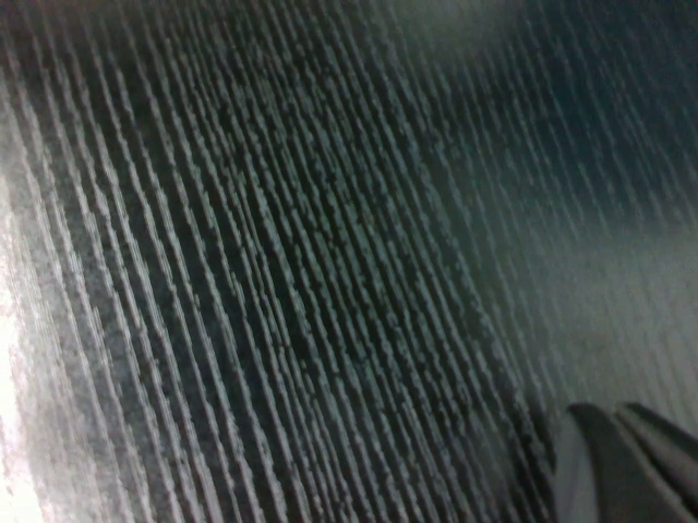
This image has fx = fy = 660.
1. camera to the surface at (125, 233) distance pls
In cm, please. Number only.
15
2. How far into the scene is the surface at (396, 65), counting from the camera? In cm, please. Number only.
16
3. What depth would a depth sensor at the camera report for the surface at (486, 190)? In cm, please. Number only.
16
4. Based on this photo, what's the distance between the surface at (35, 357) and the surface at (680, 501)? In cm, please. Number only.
13
